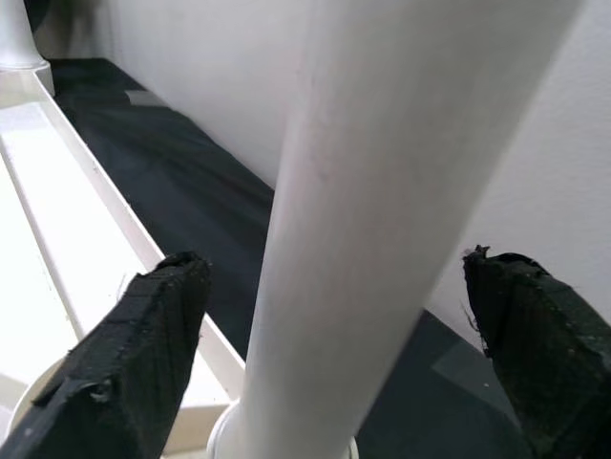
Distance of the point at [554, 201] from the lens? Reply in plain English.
11.3 inches or so.
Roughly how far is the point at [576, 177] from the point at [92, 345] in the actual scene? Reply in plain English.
That's roughly 12.4 inches.
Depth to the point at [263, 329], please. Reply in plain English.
I'd say 3.9 inches.
